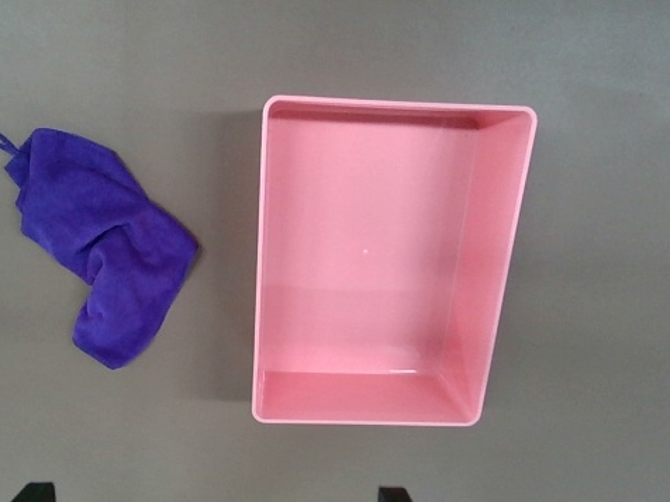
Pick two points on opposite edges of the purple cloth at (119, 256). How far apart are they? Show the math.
Physical span ≈ 23.7 cm
Edges: (60, 131), (155, 333)
Span in pixels = √((155 - 60)² + (333 - 131)²) = 223 px
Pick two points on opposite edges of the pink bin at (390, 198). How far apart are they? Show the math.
Physical span ≈ 25.5 cm
Edges: (259, 258), (507, 269)
Span in pixels = √((507 - 259)² + (269 - 258)²) = 248 px
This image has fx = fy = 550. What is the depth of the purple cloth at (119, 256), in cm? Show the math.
Distance from the camera = focal length · physical span / span in pixels = 550 · 23.7 / 223 = 58.5 cm
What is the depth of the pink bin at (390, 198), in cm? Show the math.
Distance from the camera = focal length · physical span / span in pixels = 550 · 25.5 / 248 = 56.6 cm
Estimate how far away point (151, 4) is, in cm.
52.8
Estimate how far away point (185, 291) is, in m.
0.63
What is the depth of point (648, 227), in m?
0.61
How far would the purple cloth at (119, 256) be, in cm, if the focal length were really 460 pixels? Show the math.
Distance from the camera = focal length · physical span / span in pixels = 460 · 23.7 / 223 = 48.9 cm
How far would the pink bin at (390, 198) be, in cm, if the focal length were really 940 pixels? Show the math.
Distance from the camera = focal length · physical span / span in pixels = 940 · 25.5 / 248 = 96.7 cm
